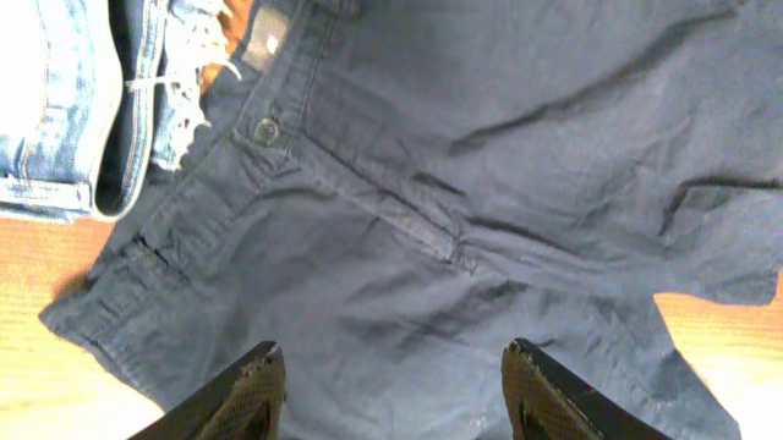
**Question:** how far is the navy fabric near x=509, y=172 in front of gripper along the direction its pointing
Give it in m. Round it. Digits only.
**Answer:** 0.22

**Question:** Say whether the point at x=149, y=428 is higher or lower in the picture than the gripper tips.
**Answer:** lower

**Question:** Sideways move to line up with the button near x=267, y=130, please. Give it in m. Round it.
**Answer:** 0.09 left

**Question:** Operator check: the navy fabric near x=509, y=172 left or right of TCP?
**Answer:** right

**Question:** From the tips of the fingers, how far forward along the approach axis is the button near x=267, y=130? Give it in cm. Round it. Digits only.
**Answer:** 20

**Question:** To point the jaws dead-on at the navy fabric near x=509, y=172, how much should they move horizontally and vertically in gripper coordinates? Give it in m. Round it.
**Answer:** 0.09 right, 0.03 down

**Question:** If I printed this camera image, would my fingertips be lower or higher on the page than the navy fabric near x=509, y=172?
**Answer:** lower

